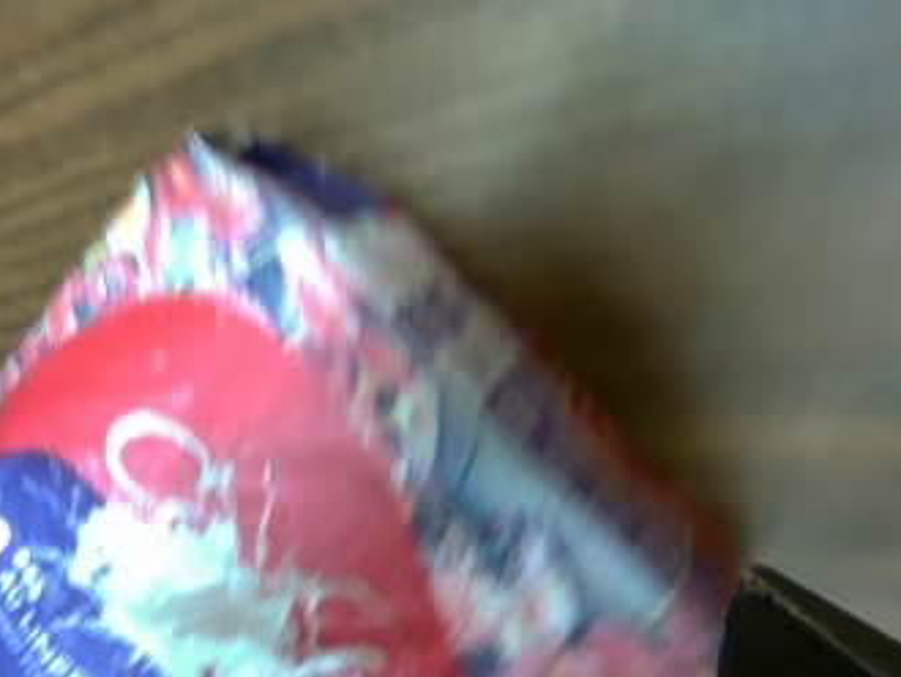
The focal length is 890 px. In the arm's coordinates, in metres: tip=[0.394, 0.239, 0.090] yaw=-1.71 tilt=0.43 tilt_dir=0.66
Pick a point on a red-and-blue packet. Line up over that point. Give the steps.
Red-and-blue packet: pixel (331, 566)
Spot straight below the gripper: (424, 486)
Offset right in the image ≈ -0.014 m
Offset up in the image ≈ -0.014 m
Image right, in the arm's axes = (cos(yaw), sin(yaw)) = (cos(-1.71), sin(-1.71)) = (-0.139, -0.990)
Image up, in the arm's axes = (-sin(yaw), cos(yaw)) = (0.990, -0.139)
Move = offset right · image right + offset up · image up = -0.014 · (-0.139, -0.990) + (-0.014) · (0.990, -0.139) = (-0.012, 0.016) m
Goal = tip + move = (0.394, 0.239) + (-0.012, 0.016) = (0.382, 0.255) m
Length of the move = √((-0.012)² + 0.016²) = 0.02000 m
Already lined up (within 0.02 m)? 0.02000 ≥ 0.02, so no
